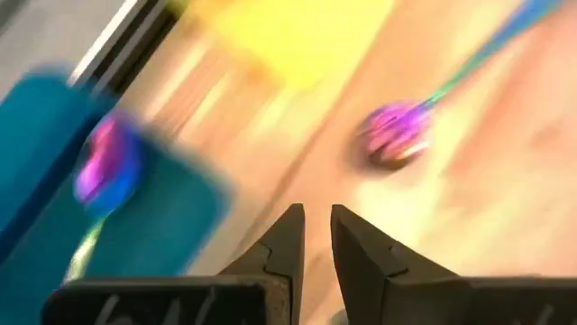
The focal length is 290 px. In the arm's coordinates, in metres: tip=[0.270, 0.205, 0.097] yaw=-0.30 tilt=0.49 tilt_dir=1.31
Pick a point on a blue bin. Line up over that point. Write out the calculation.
Blue bin: pixel (54, 135)
Spot straight below the gripper: (308, 211)
Offset right in the image: about -0.160 m
Offset up in the image: about 0.048 m
Image right, in the arm's axes = (cos(yaw), sin(yaw)) = (cos(-0.30), sin(-0.30)) = (0.955, -0.296)
Image up, in the arm's axes = (-sin(yaw), cos(yaw)) = (0.296, 0.955)
Move = offset right * image right + offset up * image up = -0.160 * (0.955, -0.296) + 0.048 * (0.296, 0.955) = (-0.139, 0.093) m
Target = tip + move = (0.270, 0.205) + (-0.139, 0.093) = (0.131, 0.298) m
Distance to move = sqrt((-0.139)^2 + 0.093^2) = 0.167 m
Lined up before the move (within 0.02 m)? 0.167 >= 0.02, so no
